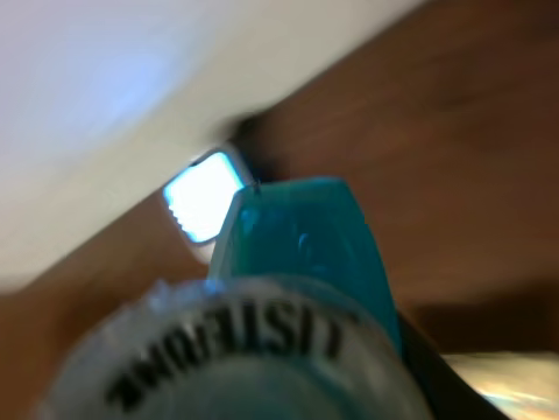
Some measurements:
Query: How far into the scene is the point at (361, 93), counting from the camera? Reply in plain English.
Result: It's roughly 37.9 cm from the lens.
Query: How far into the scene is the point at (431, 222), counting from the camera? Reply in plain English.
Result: It's roughly 33.3 cm from the lens.
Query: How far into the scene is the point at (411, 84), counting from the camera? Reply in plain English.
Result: It's roughly 34.8 cm from the lens.
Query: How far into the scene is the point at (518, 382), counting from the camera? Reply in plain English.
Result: It's roughly 28.2 cm from the lens.
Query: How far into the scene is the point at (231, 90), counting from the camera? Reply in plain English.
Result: It's roughly 41.0 cm from the lens.
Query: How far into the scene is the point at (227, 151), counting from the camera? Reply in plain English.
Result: It's roughly 47.7 cm from the lens.
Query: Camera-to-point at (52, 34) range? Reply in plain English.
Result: It's roughly 28.4 cm from the lens.
